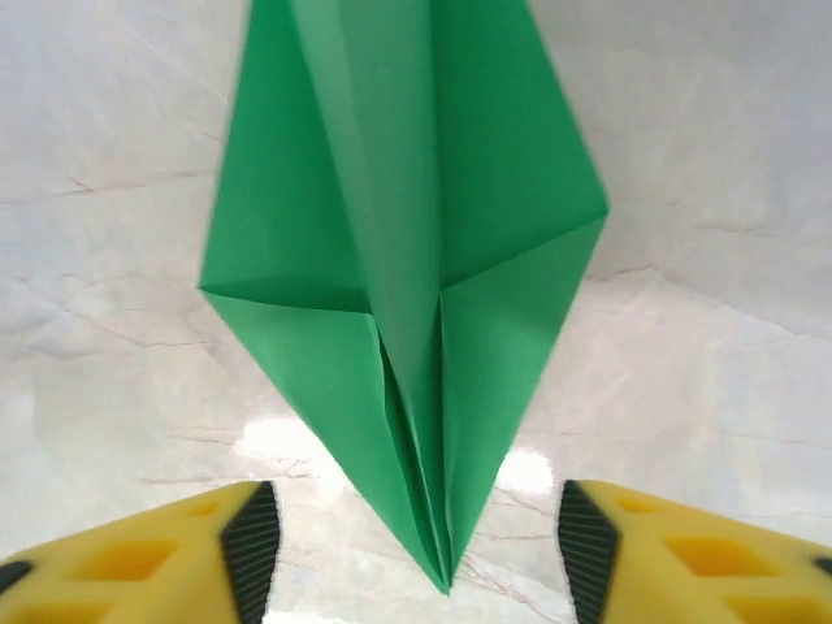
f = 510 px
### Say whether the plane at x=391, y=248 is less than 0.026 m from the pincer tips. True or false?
False.

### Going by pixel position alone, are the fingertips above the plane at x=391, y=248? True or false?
False.

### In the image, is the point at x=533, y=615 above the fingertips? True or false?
False.

